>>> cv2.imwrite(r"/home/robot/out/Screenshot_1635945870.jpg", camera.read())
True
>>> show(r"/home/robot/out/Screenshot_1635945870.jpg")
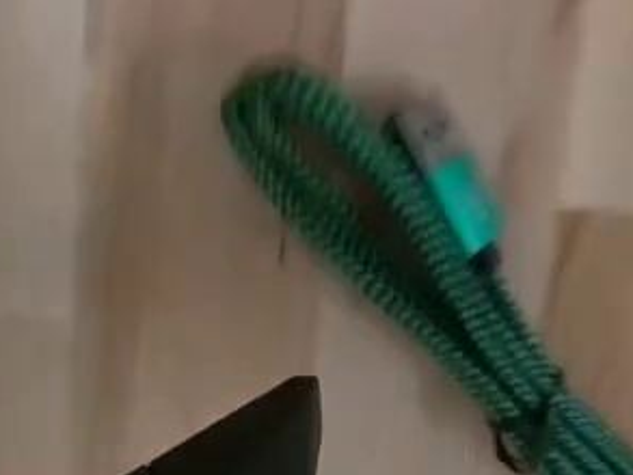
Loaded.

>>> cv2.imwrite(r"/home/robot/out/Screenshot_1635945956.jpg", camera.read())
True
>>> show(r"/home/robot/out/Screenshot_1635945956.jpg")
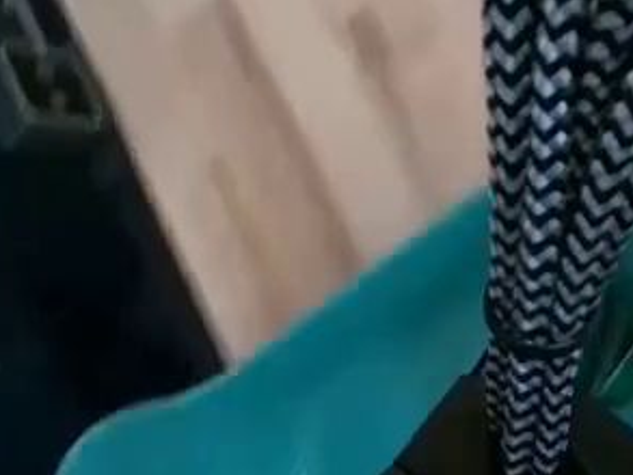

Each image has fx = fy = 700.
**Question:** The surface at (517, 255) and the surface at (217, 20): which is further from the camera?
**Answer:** the surface at (217, 20)

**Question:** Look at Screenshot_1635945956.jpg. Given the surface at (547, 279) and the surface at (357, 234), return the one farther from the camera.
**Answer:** the surface at (357, 234)

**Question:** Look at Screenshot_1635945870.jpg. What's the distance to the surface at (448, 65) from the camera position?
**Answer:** 119 millimeters

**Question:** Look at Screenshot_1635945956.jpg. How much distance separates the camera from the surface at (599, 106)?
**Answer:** 61 millimeters

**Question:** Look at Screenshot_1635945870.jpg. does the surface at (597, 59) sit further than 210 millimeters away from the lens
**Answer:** no

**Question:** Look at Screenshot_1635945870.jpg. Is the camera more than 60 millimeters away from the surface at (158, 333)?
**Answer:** yes

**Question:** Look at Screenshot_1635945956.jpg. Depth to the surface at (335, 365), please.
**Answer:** 329 millimeters

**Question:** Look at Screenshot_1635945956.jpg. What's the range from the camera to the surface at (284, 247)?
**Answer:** 349 millimeters

